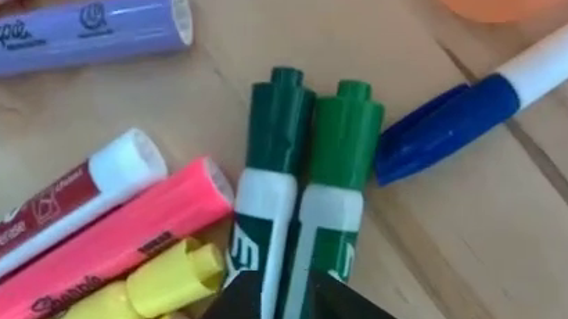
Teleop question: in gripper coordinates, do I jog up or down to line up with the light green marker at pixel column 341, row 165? Up.
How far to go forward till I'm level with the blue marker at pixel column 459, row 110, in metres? 0.022 m.
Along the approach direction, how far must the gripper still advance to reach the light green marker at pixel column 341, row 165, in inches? 0.8 in.
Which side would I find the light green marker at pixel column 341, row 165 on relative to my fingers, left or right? Right.
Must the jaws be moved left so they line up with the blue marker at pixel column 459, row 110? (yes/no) No.
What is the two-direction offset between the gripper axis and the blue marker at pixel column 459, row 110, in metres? Right: 0.043 m, then up: 0.042 m.
